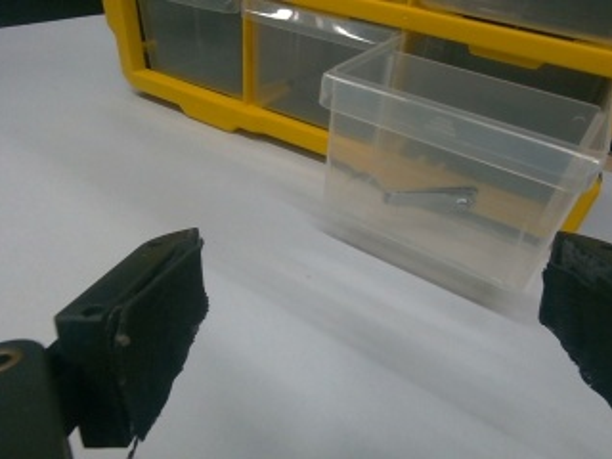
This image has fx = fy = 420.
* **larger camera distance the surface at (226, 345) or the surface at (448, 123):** surface at (226, 345)
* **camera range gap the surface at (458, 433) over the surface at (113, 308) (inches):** 3.8
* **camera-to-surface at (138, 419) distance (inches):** 2.8
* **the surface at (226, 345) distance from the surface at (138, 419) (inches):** 4.8
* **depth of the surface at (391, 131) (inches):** 7.1
